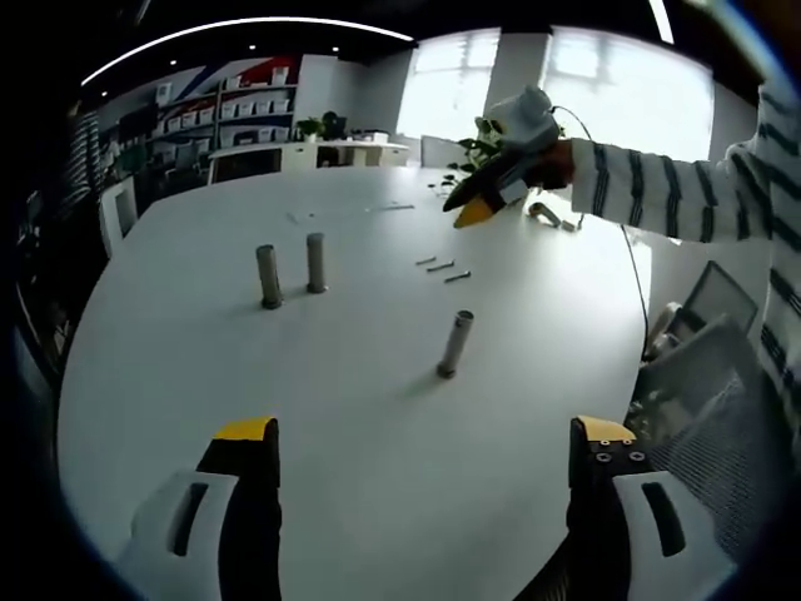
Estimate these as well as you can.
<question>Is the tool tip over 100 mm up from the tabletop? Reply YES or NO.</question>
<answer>NO.</answer>
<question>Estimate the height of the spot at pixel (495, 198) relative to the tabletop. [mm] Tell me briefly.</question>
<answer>It's 123 mm up.</answer>
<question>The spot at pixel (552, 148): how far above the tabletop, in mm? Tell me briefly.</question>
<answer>Its height is 207 mm.</answer>
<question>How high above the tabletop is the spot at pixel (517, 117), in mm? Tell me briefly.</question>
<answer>Its height is 228 mm.</answer>
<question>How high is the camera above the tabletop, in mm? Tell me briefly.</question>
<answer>The camera is at 179 mm.</answer>
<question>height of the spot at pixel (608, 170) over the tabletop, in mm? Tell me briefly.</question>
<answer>Its height is 208 mm.</answer>
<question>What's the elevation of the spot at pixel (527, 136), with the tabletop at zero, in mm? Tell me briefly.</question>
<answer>It's 209 mm up.</answer>
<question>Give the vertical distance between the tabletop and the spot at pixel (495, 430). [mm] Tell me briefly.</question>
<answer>It's 0 mm up.</answer>
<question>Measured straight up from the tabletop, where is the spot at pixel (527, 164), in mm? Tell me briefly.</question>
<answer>It's 176 mm up.</answer>
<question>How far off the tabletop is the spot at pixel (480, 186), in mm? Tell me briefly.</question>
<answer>It's 131 mm up.</answer>
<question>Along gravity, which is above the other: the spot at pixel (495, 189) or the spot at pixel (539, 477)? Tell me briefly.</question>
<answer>The spot at pixel (495, 189) is higher.</answer>
